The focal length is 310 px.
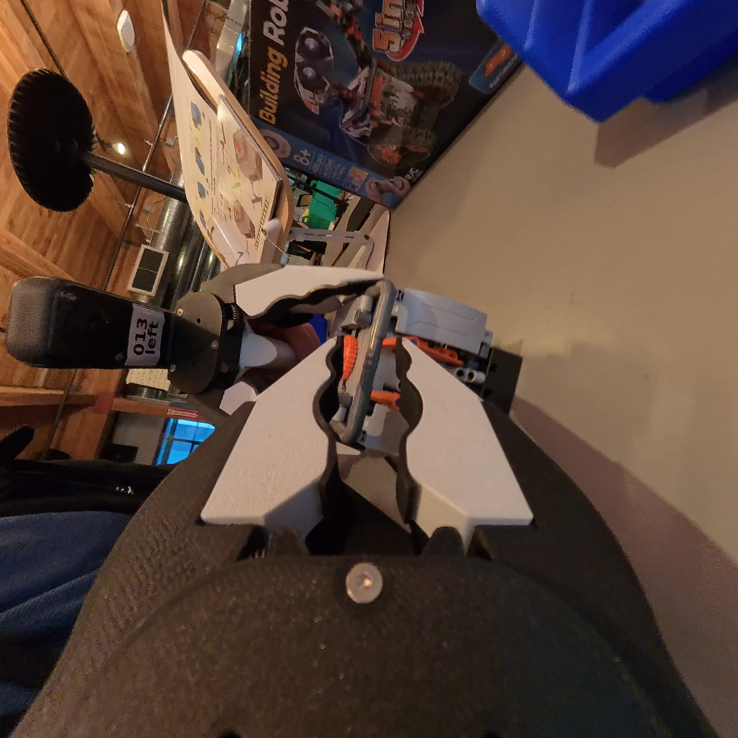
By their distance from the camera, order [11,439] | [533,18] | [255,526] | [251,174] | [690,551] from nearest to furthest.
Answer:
1. [255,526]
2. [690,551]
3. [533,18]
4. [11,439]
5. [251,174]

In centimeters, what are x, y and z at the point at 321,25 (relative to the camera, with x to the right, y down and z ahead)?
(-4.0, -29.2, 26.3)

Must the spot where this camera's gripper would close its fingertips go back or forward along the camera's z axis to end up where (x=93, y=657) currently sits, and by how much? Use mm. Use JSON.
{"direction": "back", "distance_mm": 108}

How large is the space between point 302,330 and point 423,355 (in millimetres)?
176

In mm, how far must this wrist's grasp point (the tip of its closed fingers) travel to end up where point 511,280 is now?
131

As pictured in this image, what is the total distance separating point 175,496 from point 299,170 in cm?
49.9

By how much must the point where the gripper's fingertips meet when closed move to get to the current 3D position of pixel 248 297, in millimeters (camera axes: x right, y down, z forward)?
(-80, -32, 52)

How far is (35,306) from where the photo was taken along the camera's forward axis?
0.145 m

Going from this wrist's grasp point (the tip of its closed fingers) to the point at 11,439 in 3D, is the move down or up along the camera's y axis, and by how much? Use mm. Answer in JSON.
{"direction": "down", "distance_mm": 83}

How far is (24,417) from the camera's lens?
363.6 centimetres

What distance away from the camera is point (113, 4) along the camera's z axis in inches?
115.83

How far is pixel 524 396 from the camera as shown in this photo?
0.618 feet

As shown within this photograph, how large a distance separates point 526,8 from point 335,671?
0.746ft

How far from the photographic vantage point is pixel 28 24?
251.7cm

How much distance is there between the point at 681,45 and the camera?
0.378 feet

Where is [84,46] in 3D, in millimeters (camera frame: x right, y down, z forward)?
(-2959, -3359, 3223)

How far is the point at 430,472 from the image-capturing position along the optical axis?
0.072 metres

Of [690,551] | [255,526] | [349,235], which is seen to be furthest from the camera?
[349,235]

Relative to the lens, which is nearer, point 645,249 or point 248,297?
point 645,249

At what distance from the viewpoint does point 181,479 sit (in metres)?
0.070

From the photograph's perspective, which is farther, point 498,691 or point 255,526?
point 255,526

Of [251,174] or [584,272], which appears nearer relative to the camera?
[584,272]

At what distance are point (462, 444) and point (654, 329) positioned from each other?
0.120 metres

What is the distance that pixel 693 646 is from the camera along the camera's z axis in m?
0.103

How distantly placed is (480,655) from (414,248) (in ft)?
1.315

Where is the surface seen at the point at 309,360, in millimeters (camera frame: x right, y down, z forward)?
(-22, -3, 112)

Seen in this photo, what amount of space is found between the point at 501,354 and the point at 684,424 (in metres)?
0.088
